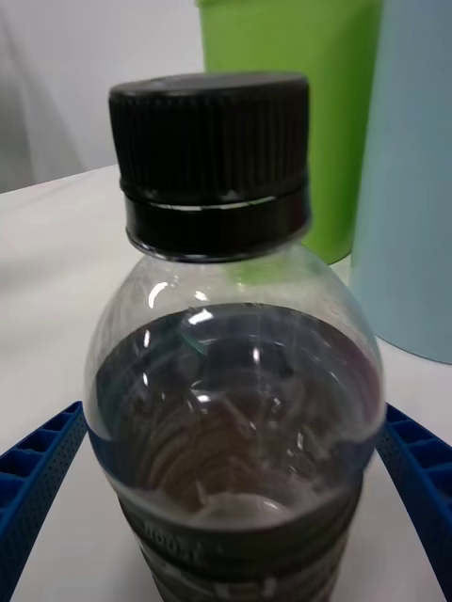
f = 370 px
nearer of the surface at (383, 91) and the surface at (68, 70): The surface at (383, 91)
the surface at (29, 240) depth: 19.2 inches
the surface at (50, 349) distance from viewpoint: 11.7 inches
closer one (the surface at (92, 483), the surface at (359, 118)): The surface at (92, 483)
